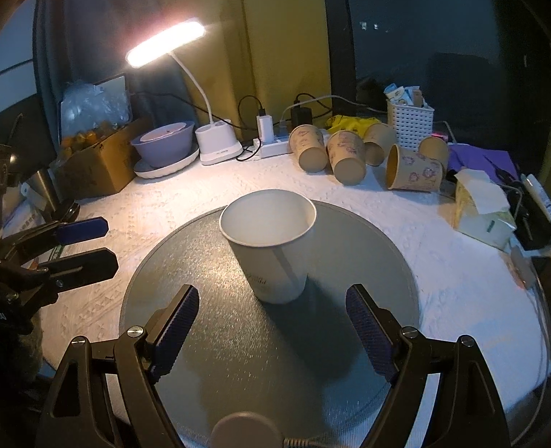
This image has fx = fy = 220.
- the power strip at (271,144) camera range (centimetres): 45.7
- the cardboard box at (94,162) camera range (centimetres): 36.0
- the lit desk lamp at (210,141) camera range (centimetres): 48.3
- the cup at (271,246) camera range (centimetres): 13.3
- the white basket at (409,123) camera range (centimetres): 37.0
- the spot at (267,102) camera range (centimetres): 46.6
